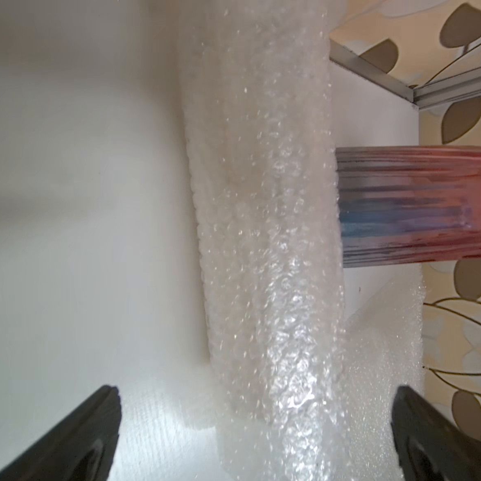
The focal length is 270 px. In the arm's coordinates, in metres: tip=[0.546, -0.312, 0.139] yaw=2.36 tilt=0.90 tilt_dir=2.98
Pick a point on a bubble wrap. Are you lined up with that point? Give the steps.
Bubble wrap: at (253, 55)
Spot straight below the gripper: (132, 330)
Offset right in the picture ≈ 0.038 m
Offset up in the picture ≈ 0.148 m
Picture right, in the arm's axes = (cos(yaw), sin(yaw)) = (cos(2.36), sin(2.36)) = (-0.710, 0.704)
Picture up, in the arm's axes = (-sin(yaw), cos(yaw)) = (-0.704, -0.710)
Move = offset right × picture right + offset up × picture up = 0.038 × (-0.710, 0.704) + 0.148 × (-0.704, -0.710) = (-0.131, -0.078) m
Target = tip + move = (0.546, -0.312) + (-0.131, -0.078) = (0.415, -0.390) m
Distance to move = √((-0.131)² + (-0.078)²) = 0.152 m
Lined up (within 0.02 m)? 0.152 ≥ 0.02, so no
